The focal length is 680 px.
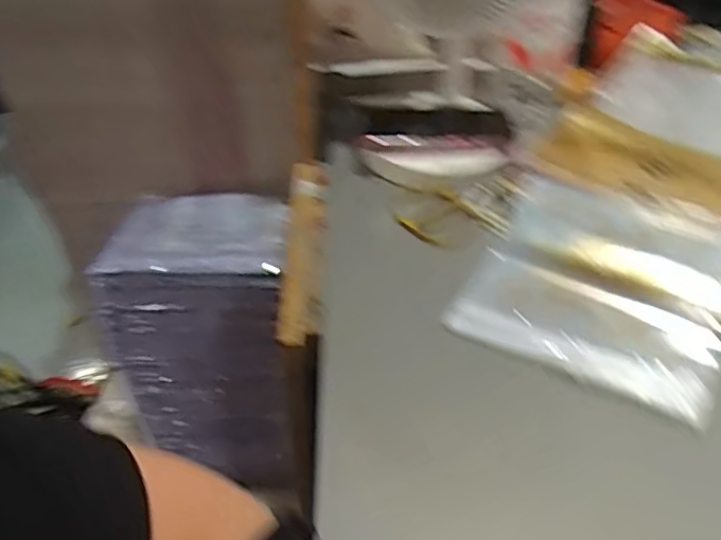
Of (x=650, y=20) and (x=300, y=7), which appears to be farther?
(x=650, y=20)

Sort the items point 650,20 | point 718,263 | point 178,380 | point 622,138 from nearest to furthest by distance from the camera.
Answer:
point 718,263
point 622,138
point 178,380
point 650,20

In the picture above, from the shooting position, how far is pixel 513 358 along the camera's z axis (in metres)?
0.549

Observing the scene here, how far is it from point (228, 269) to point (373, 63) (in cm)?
33.2

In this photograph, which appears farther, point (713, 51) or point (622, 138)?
point (713, 51)

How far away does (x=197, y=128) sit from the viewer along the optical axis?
0.769 meters

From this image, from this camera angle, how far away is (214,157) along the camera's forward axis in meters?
0.805

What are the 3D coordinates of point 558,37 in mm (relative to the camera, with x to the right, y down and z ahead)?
(225, -265, 769)

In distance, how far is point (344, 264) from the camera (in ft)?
2.076

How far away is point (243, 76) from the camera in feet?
2.412

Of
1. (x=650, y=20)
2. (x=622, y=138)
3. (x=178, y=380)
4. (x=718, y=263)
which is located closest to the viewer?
(x=718, y=263)

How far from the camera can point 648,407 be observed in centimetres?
53.5

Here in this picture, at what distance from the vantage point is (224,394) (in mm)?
805

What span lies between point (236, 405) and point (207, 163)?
0.294 m

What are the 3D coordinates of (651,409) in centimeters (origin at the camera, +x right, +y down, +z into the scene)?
(23.0, 11.0, 53.5)

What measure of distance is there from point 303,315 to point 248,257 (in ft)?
0.432

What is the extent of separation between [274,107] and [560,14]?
33.7 centimetres

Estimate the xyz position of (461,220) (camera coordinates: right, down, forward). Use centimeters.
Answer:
(10.0, -4.9, 66.8)

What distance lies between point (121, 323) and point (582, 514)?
0.487 metres

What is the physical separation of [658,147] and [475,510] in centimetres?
41.3

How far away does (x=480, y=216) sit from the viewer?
2.173ft

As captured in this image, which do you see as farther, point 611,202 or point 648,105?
point 648,105

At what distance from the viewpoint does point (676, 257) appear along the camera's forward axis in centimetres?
61.7
